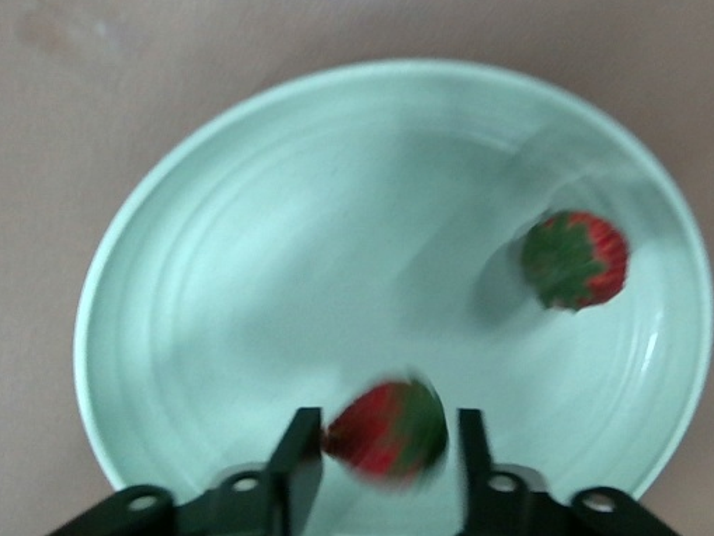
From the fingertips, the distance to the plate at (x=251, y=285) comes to 0.066 meters.
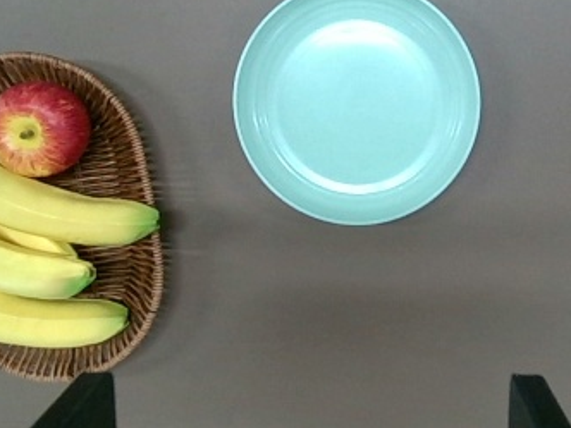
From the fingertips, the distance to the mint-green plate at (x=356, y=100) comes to 0.399 meters.
